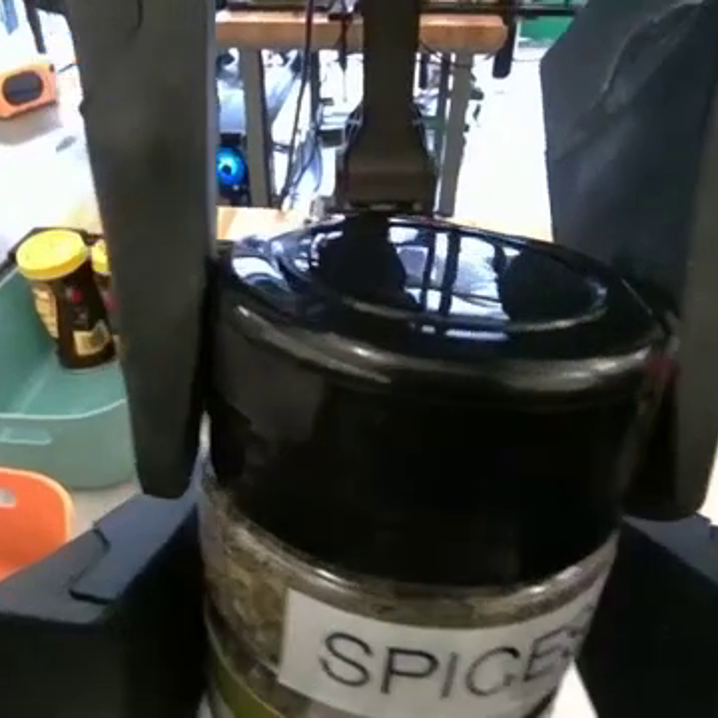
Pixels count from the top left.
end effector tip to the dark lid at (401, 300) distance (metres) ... 0.053
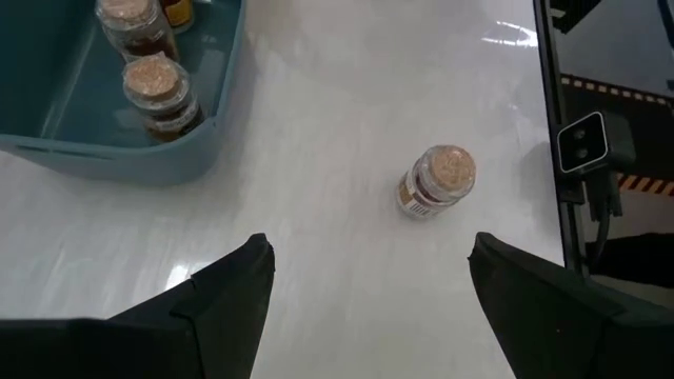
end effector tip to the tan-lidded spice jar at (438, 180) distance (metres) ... 0.121
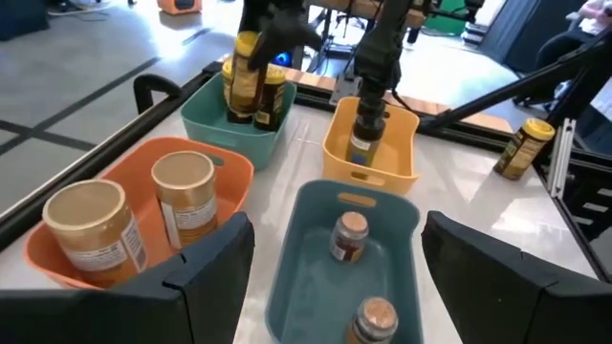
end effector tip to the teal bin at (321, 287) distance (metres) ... 0.264
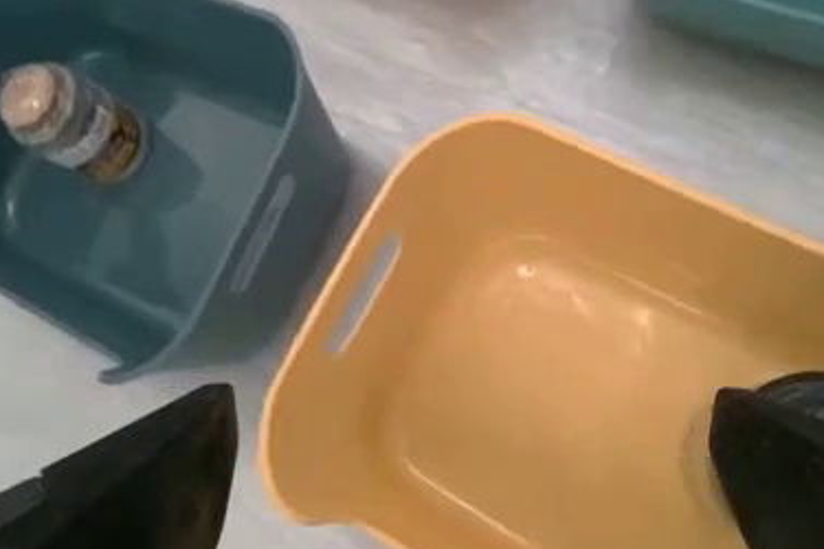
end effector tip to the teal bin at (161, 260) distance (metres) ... 0.266
